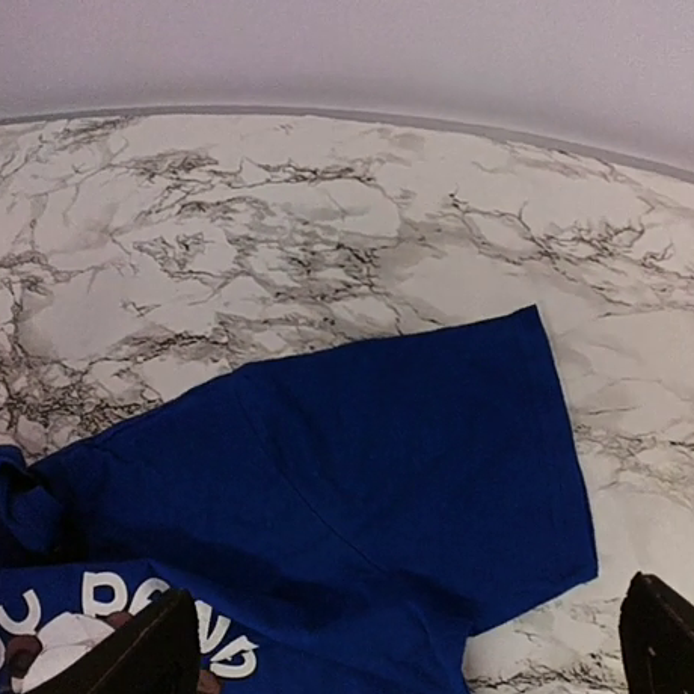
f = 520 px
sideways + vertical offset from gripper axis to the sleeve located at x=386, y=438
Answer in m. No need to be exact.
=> 0.01 meters left / 0.08 meters down
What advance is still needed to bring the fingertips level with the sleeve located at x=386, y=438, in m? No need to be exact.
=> ~0.19 meters
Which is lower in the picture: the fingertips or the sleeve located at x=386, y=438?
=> the fingertips
